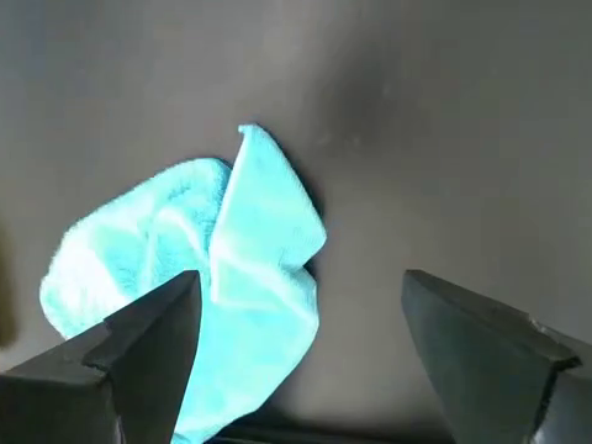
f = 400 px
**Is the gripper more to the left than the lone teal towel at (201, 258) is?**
no

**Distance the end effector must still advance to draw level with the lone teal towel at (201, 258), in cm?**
12.1 cm

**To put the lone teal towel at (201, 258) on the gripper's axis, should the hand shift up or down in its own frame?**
down

